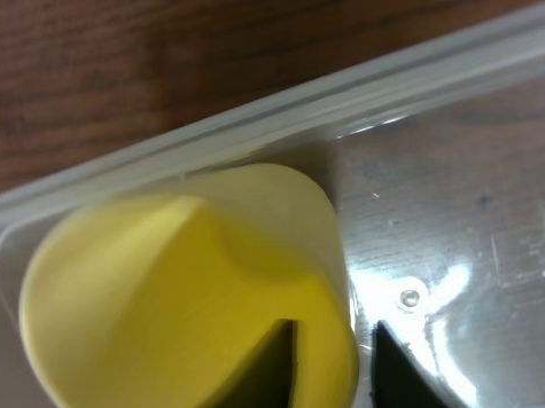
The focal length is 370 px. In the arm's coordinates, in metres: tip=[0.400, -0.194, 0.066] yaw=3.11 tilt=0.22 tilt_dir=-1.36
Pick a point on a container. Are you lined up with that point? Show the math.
Container: at (491, 147)
Spot straight below the gripper: (334, 247)
Error right in the picture ~ 0.063 m
Error up in the picture ~ 0.043 m
Picture right, in the arm's axes = (cos(yaw), sin(yaw)) = (cos(3.11), sin(3.11)) = (-1.000, 0.032)
Picture up, in the arm's axes = (-sin(yaw), cos(yaw)) = (-0.032, -1.000)
Move = error right * picture right + error up * picture up = 0.063 * (-1.000, 0.032) + 0.043 * (-0.032, -1.000) = (-0.064, -0.041) m
New position = tip + move = (0.400, -0.194) + (-0.064, -0.041) = (0.336, -0.235) m
Length of the move = sqrt((-0.064)**2 + (-0.041)**2) = 0.076 m
Lined up (within 0.02 m)? 0.076 >= 0.02, so no
